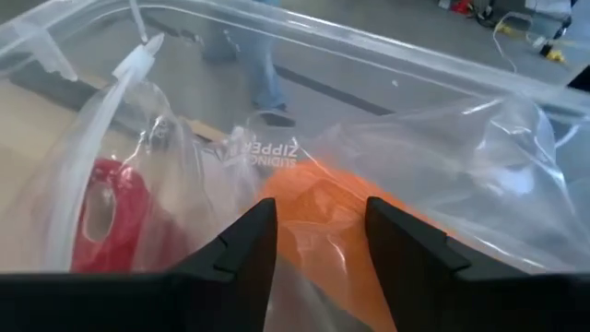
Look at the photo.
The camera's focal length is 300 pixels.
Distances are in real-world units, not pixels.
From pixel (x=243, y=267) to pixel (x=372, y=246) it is 0.05 metres.
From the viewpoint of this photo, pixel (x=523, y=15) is 2.28 metres away.
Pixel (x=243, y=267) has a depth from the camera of 0.06 metres.
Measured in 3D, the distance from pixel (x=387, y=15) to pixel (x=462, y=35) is 0.56 metres.
